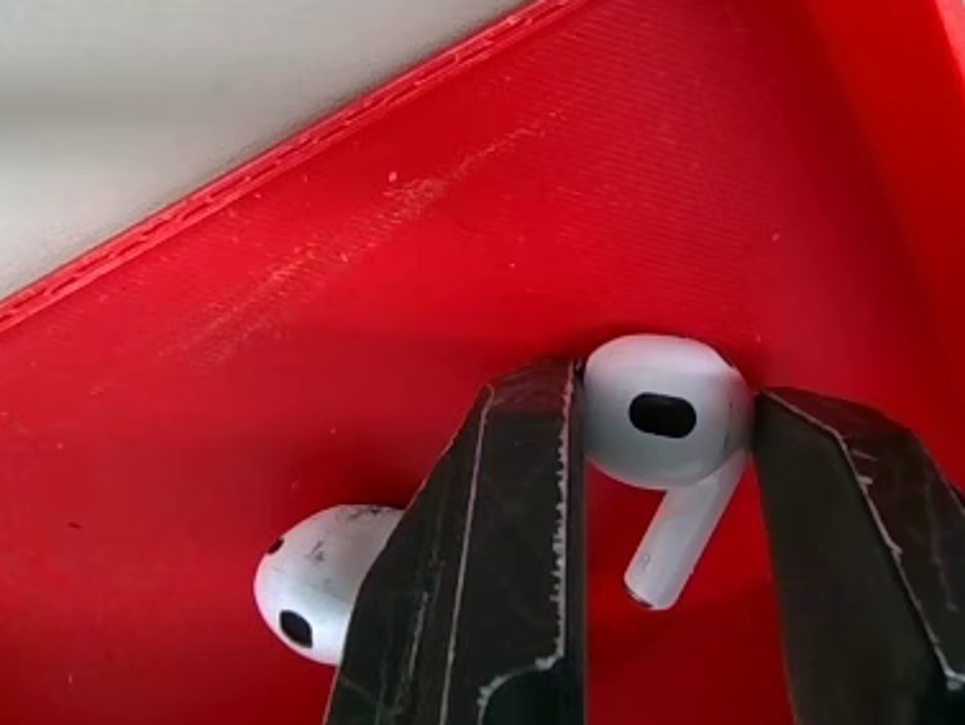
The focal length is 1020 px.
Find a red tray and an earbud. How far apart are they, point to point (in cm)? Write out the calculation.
Red tray: at (733, 139), depth ≈ 9.6 cm
Earbud: at (664, 403), depth ≈ 9.7 cm
Gap in the image plane ≈ 2.6 cm
Depth gap = 9.7 - 9.6 = 0.1 cm
Straight-line distance = √(gap in the image plane² + depth gap²) = √(2.6² + 0.1²) = 2.6 cm
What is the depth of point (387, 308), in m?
0.101
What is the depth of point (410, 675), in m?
0.060
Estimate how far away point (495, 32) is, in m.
0.091
